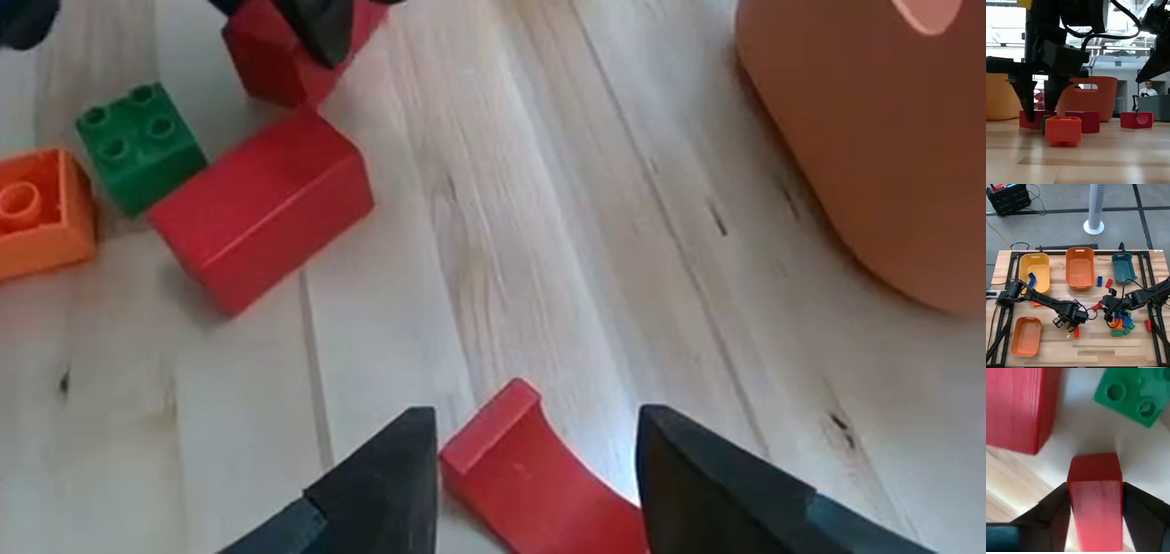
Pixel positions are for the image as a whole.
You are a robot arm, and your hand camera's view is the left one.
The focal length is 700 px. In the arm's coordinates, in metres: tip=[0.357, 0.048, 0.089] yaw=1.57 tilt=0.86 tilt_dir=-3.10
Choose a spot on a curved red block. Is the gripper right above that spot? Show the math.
Curved red block: pixel (550, 500)
Where the gripper would land: (518, 546)
Offset right in the image ≈ 0.009 m
Offset up in the image ≈ 0.012 m
Image right, in the arm's axes = (cos(yaw), sin(yaw)) = (cos(1.57), sin(1.57)) = (0.001, 1.000)
Image up, in the arm's axes = (-sin(yaw), cos(yaw)) = (-1.000, 0.001)
Move = offset right × image right + offset up × image up = 0.009 × (0.001, 1.000) + 0.012 × (-1.000, 0.001) = (-0.012, 0.009) m
Target = tip + move = (0.357, 0.048) + (-0.012, 0.009) = (0.345, 0.057) m
Length of the move = √((-0.012)² + 0.009²) = 0.015 m
Lined up (within 0.02 m)? 0.015 < 0.02, so yes
